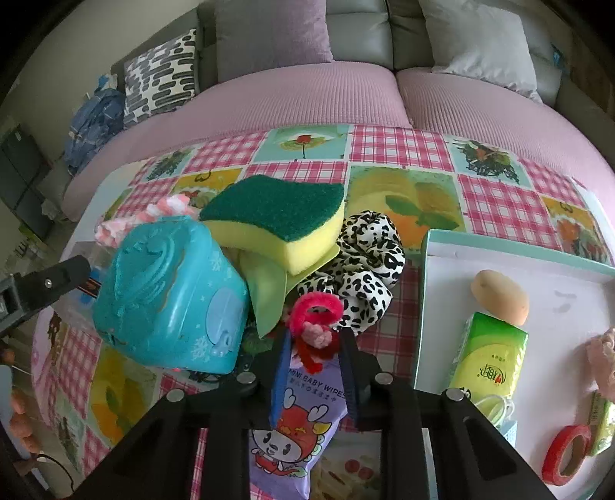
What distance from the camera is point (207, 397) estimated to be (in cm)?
7.1

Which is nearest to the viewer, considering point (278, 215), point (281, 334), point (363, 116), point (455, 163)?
point (281, 334)

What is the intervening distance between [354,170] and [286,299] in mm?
161

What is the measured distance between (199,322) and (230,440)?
0.236 feet

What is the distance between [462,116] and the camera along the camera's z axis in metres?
0.29

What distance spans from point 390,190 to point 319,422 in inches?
7.97

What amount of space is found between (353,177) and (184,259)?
0.615ft

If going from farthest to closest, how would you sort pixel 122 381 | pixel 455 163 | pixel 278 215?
pixel 455 163 → pixel 122 381 → pixel 278 215

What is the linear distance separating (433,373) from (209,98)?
0.80 metres

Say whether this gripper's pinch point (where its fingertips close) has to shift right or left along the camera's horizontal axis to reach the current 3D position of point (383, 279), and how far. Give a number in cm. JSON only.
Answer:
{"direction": "right", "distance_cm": 4.2}

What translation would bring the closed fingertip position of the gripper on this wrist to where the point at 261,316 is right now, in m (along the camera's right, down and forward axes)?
(-0.035, -0.006, 0.024)

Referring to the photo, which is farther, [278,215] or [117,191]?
[117,191]

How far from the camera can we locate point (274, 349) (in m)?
0.10

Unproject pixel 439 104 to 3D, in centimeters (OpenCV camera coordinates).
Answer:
(24.5, -32.1, 32.1)

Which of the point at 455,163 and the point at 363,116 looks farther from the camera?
the point at 363,116

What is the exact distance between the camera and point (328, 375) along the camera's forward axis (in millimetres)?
124

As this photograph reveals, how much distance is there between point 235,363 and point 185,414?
101 millimetres

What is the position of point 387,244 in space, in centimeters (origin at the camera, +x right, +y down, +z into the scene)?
(4.9, -1.8, 14.8)

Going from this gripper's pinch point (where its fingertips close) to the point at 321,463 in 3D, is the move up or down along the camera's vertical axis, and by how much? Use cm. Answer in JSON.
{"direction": "down", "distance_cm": 8.7}

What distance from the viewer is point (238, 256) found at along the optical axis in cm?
16.7

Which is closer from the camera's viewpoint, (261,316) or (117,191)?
(261,316)

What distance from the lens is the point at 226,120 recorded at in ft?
1.28

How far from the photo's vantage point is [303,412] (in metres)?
0.12

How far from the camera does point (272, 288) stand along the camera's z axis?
0.15m

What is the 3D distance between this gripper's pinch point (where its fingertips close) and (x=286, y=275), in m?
0.04

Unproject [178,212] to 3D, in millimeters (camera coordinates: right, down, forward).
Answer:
(-91, -40, 140)

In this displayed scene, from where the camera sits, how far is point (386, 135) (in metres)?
0.26
